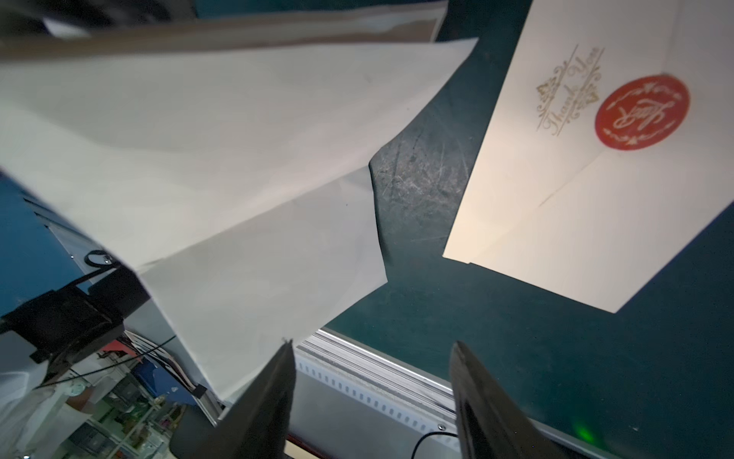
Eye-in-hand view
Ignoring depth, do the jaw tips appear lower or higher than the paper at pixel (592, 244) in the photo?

Lower.

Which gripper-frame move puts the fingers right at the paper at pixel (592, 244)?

Right: 0.130 m, up: 0.006 m, forward: 0.066 m.

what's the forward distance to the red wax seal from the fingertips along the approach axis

Approx. 0.060 m.

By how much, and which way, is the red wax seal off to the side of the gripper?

Right: 0.122 m.

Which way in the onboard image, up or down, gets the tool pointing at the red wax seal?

Up.

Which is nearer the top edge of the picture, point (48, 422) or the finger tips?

The finger tips.

